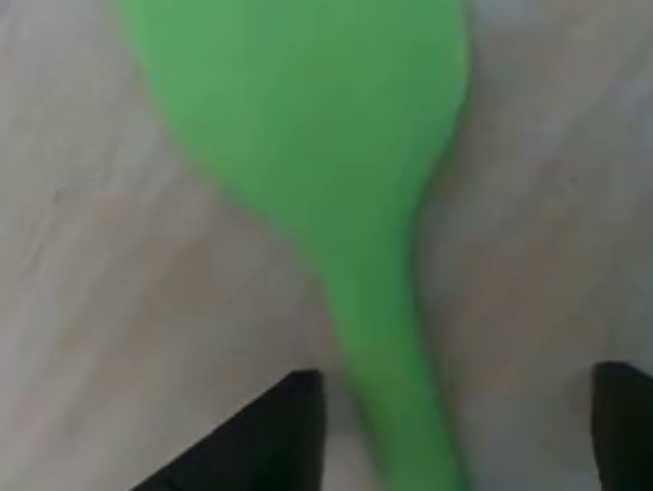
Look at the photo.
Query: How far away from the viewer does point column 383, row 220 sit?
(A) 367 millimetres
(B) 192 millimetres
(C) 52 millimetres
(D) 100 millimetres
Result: (D) 100 millimetres
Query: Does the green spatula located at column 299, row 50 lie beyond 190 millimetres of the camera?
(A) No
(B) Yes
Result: (A) No
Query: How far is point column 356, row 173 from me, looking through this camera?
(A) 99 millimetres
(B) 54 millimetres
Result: (A) 99 millimetres
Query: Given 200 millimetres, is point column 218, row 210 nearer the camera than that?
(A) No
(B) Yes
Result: (B) Yes
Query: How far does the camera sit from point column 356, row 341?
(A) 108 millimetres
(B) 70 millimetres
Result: (A) 108 millimetres
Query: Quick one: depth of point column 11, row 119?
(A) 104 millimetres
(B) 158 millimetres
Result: (A) 104 millimetres
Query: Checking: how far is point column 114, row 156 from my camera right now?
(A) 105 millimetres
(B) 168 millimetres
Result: (A) 105 millimetres
